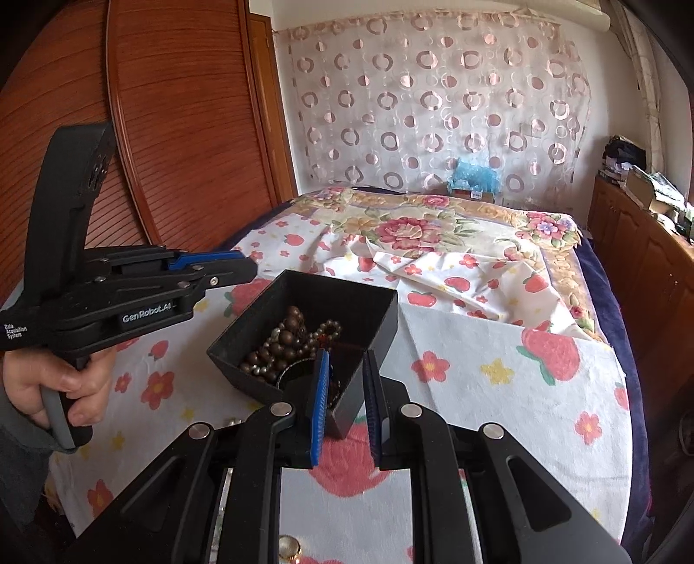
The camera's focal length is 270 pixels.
- Where in the image do you see a strawberry-print sheet, and how far from the camera (in centimetres)?
- [498, 390], 19.8 centimeters
- What's the spatial distance between the point at [365, 255] and the point at [246, 313]? Report lengths in centimetres.
- ~67.3 centimeters
